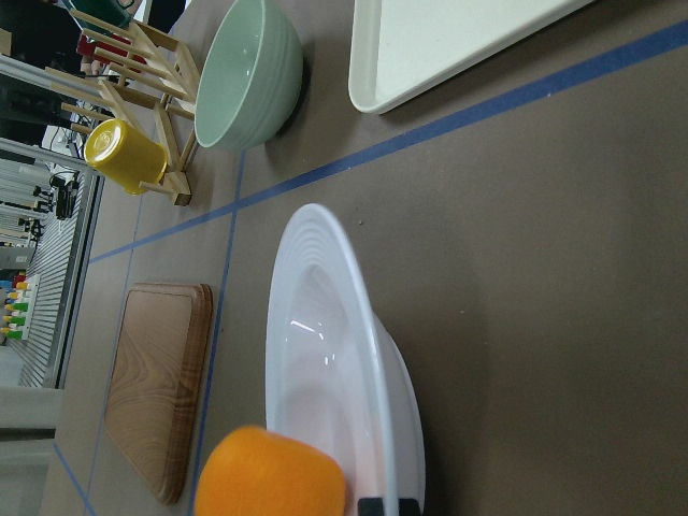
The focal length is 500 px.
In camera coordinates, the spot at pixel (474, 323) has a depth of 0.229 meters.
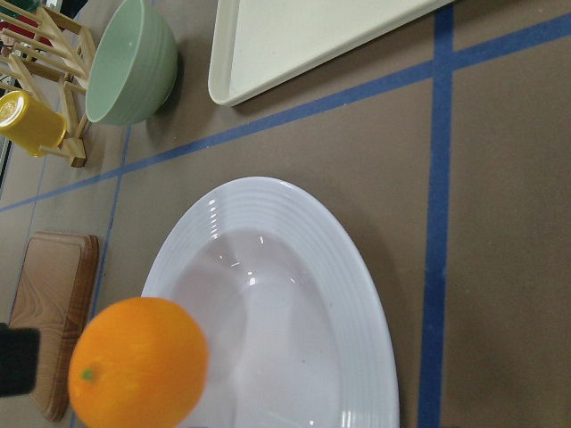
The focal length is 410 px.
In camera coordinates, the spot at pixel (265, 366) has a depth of 0.241 meters.
